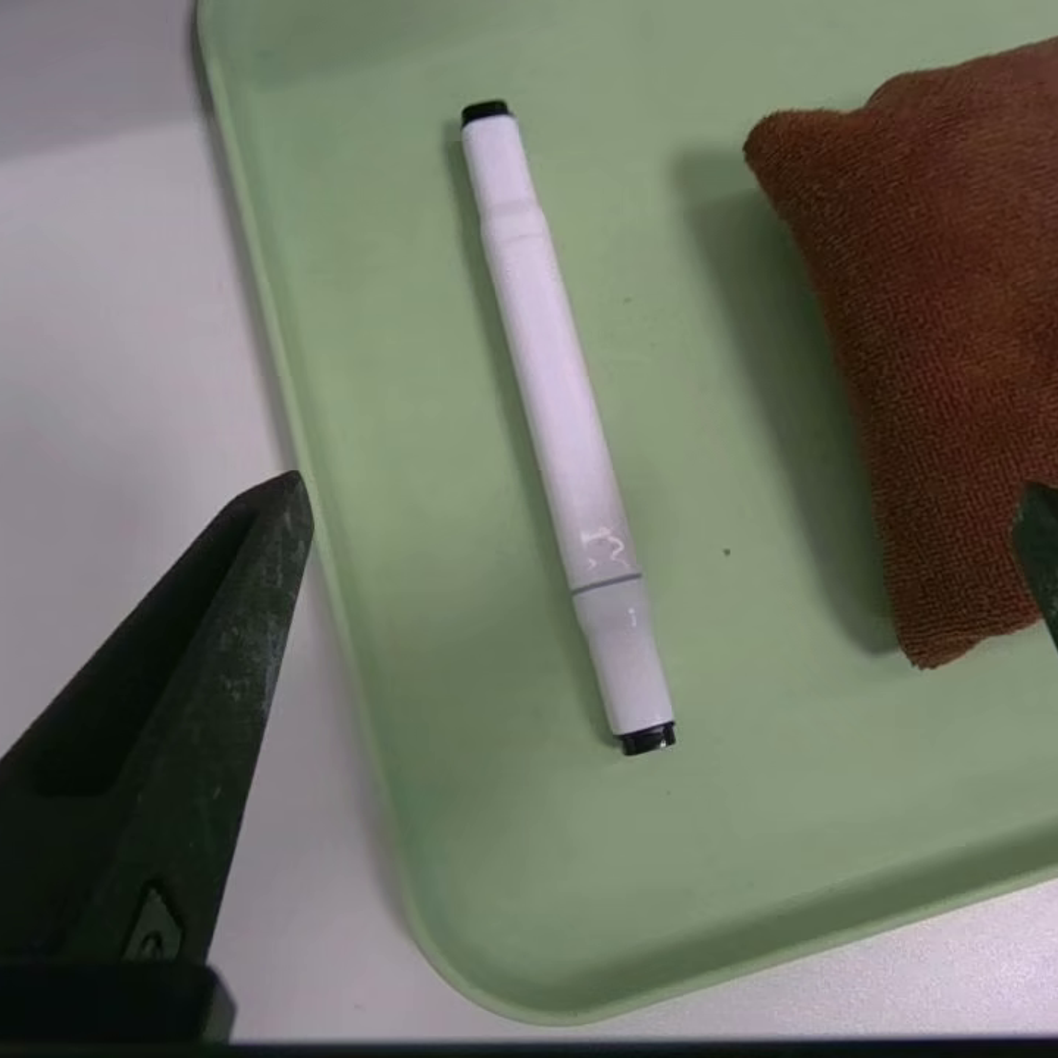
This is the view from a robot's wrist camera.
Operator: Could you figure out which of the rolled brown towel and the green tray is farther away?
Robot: the green tray
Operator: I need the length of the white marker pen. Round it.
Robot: 15cm
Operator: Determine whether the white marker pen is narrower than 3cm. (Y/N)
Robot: Y
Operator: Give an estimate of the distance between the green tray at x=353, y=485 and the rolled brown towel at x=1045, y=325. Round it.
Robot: 15cm
